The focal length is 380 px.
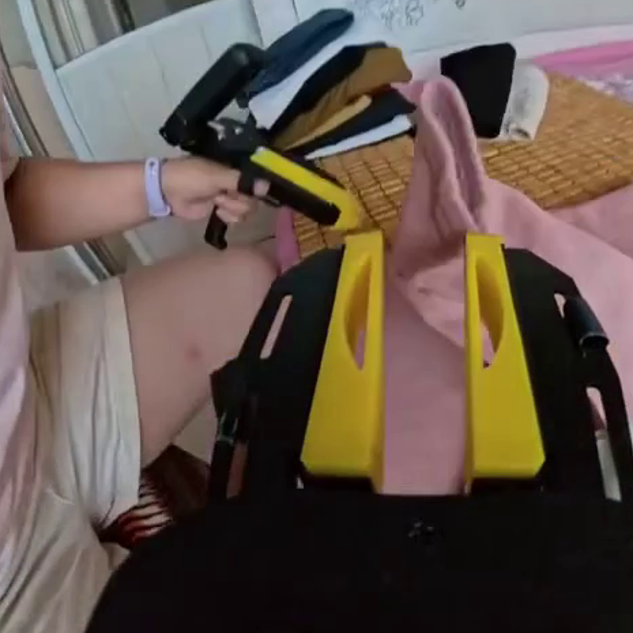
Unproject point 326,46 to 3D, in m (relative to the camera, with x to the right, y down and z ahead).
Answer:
(-0.009, -0.489, 0.593)

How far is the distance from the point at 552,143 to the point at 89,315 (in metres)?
0.768

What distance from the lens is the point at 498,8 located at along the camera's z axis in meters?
0.780

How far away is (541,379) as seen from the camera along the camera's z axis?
0.219ft

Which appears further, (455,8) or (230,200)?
(455,8)

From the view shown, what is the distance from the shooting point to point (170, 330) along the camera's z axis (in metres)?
0.439

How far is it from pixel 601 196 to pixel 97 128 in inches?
59.38

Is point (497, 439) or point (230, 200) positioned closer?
point (497, 439)

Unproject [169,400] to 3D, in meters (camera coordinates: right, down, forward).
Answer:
(-0.170, 0.099, 0.433)

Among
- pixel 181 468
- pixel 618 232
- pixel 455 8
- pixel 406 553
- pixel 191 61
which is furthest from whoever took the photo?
pixel 191 61

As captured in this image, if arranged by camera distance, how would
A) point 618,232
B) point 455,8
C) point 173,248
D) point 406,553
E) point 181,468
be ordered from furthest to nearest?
point 173,248
point 455,8
point 181,468
point 618,232
point 406,553

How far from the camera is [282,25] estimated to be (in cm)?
84.5

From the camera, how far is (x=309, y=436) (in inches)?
2.82

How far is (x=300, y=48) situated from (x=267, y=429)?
2.388 feet

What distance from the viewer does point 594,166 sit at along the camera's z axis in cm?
47.1

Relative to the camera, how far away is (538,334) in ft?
0.242

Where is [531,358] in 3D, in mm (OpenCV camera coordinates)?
(43, 10, 70)

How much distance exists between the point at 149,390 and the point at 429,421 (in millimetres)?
294

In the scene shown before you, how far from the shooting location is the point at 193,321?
45.5cm

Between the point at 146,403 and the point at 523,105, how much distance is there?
0.807 m

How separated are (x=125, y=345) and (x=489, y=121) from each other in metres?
0.686

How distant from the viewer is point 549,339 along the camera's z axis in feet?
0.236

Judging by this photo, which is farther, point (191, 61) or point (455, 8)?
point (191, 61)
